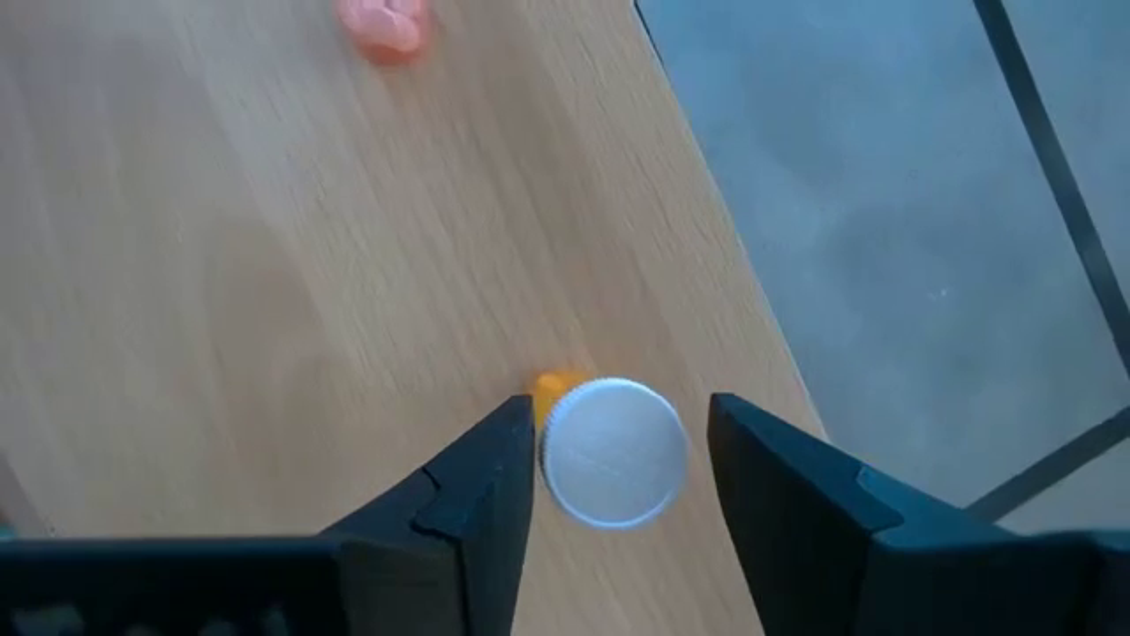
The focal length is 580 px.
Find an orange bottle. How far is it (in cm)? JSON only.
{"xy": [608, 449], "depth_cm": 9.8}
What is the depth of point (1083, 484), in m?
1.336
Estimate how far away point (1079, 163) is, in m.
1.373
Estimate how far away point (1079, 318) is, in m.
1.376
